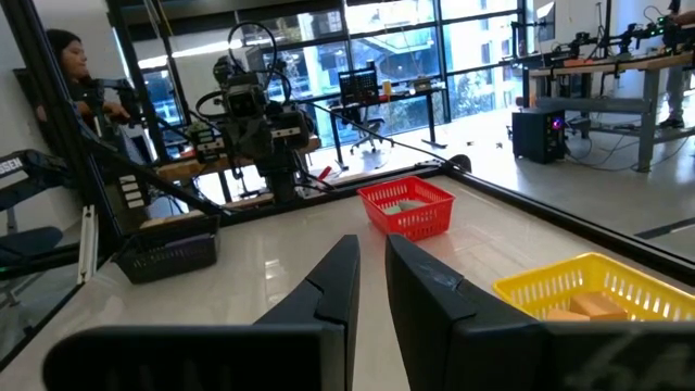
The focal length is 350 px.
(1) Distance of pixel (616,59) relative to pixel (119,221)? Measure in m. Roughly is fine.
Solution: About 3.62 meters apart.
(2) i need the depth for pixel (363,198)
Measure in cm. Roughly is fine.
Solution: I'd estimate 60 centimeters.
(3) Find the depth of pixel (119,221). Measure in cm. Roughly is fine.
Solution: Roughly 72 centimeters.
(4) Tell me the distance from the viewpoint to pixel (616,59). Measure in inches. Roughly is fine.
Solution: It's about 113 inches away.
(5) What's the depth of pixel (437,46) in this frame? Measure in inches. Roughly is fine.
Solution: 173 inches.
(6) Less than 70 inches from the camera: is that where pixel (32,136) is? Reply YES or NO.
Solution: NO.
